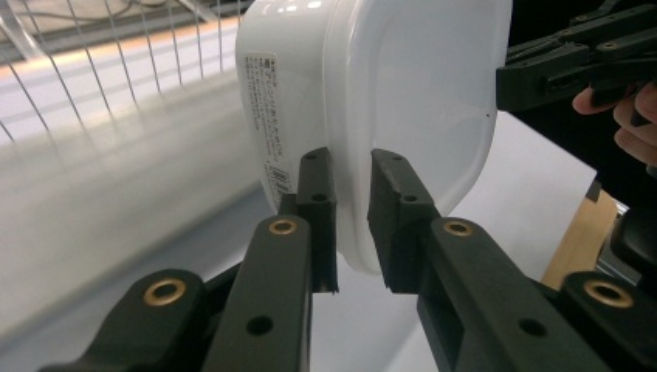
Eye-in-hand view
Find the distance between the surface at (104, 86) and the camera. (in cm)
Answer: 35.2 cm
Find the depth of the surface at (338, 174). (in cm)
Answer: 11.9 cm
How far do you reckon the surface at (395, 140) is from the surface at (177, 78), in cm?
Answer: 32.7 cm
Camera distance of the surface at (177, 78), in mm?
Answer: 386 mm
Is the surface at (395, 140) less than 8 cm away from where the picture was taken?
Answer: no
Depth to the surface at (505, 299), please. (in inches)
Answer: 2.1 in
